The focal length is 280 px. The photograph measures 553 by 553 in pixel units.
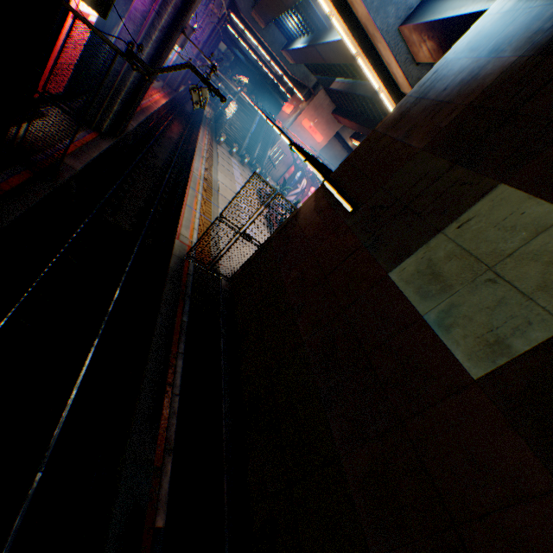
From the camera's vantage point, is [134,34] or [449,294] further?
[134,34]

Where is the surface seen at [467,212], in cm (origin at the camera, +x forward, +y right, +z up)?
(621, 428, 143)

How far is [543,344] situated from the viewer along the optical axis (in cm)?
423

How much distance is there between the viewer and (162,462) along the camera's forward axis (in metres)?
6.15

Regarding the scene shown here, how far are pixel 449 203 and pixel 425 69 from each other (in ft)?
43.5

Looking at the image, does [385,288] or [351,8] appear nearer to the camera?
[385,288]

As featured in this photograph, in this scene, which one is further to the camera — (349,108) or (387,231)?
(349,108)

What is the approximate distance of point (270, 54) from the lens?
39.9 m

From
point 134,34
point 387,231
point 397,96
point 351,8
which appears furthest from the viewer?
point 397,96

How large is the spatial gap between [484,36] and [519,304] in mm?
9206

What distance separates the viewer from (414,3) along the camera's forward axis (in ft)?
43.6

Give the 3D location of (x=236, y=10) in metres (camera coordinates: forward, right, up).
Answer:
(36.56, -5.31, 35.13)

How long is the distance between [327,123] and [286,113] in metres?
8.82

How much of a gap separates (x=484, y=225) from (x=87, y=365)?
10035 mm

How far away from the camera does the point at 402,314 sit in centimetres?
617

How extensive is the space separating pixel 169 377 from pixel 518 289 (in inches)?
323

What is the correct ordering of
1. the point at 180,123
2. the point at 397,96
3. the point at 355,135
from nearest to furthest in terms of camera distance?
the point at 397,96 → the point at 180,123 → the point at 355,135

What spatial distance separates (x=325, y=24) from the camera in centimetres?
2367

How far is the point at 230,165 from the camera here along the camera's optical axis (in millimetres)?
32469

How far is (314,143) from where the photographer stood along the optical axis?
46500 millimetres

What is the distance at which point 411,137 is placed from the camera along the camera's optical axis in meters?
8.87

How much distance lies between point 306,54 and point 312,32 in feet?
6.46

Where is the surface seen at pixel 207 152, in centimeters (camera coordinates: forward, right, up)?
(2898, -720, 1300)
